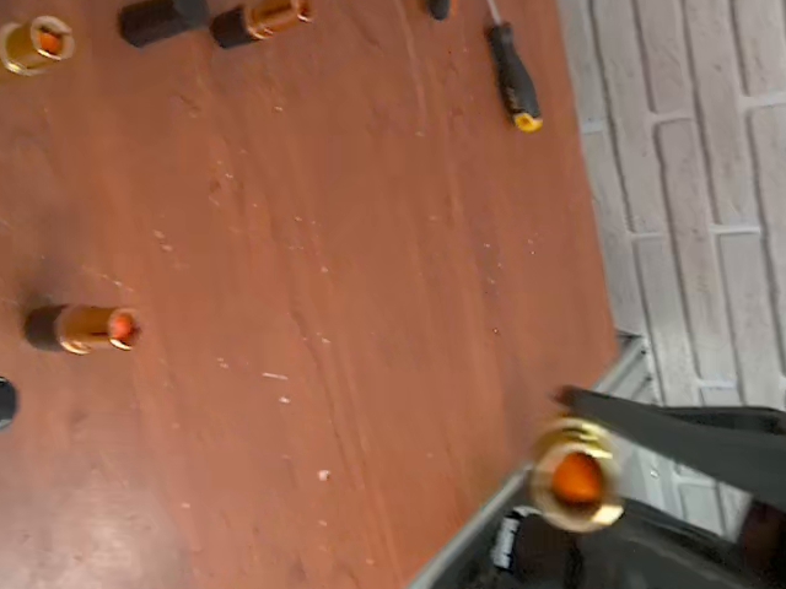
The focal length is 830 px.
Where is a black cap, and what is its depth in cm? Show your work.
Position in the image: (168, 12)
Edge pixels: (119, 32), (206, 0)
Size in pixels = √((206 - 119)² + (32 - 0)²) = 93 px
Real size ≈ 4.8 cm
Depth = focal length × real size / size in pixels = 830 × 4.8 / 93 = 42.8 cm
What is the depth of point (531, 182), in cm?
72.7
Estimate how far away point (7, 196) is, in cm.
36.6
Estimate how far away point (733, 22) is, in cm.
75.2
